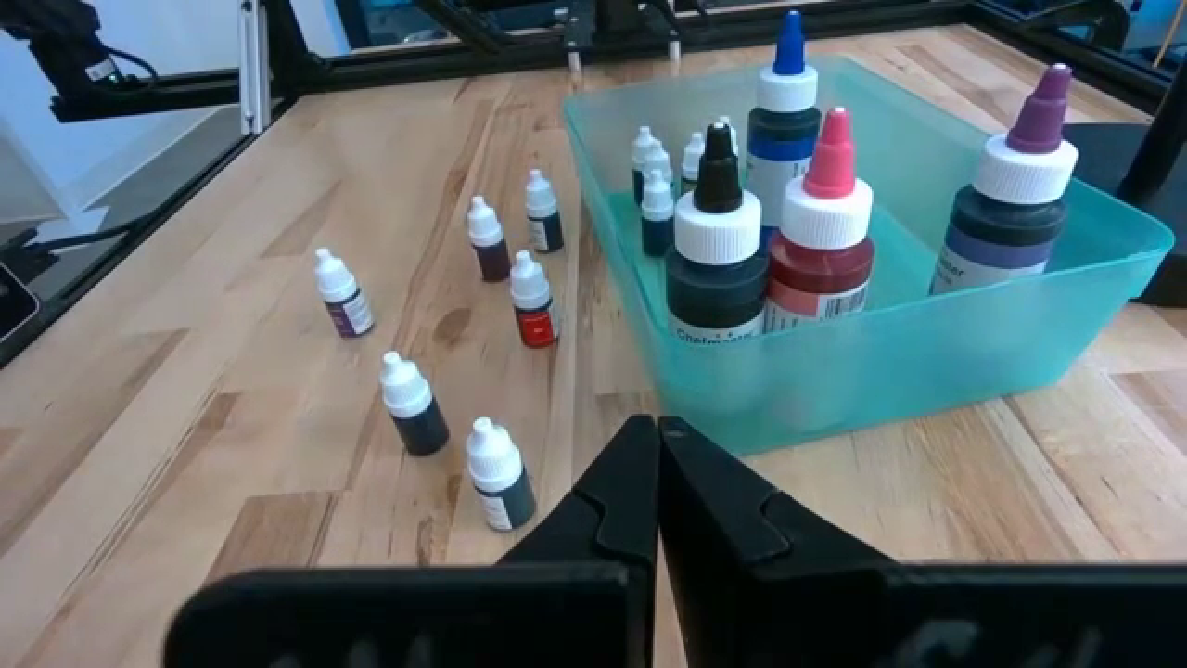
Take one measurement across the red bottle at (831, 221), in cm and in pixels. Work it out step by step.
True span ≈ 2.6 cm
Edges: (784, 218), (867, 225)
Span in pixels = sqrt((867 - 784)^2 + (225 - 218)^2) = 83 px
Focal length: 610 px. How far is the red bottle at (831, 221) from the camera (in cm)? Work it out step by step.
Distance = focal length * true span / span in pixels = 610 * 2.6 / 83 = 19.1 cm
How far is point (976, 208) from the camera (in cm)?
21.1
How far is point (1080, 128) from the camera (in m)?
0.364
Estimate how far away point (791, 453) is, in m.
0.231
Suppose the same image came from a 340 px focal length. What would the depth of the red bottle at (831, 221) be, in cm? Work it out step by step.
Distance = focal length * true span / span in pixels = 340 * 2.6 / 83 = 10.7 cm
